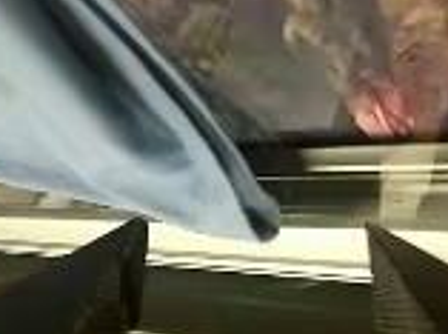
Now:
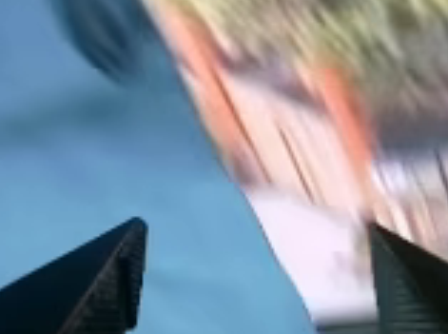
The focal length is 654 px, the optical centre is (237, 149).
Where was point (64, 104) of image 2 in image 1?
out of view
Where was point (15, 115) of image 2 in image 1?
out of view
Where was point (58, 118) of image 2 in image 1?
out of view
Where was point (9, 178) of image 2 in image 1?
out of view
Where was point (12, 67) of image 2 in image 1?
out of view
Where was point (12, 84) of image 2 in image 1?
out of view
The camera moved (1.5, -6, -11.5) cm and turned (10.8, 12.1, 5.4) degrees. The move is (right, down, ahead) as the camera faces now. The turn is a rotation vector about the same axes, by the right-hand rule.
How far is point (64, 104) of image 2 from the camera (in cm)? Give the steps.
Match in image 1: out of view, so can't triangulate
Depth: about 23.0 cm
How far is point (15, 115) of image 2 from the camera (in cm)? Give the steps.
Match in image 1: out of view, so can't triangulate
Depth: about 23.6 cm
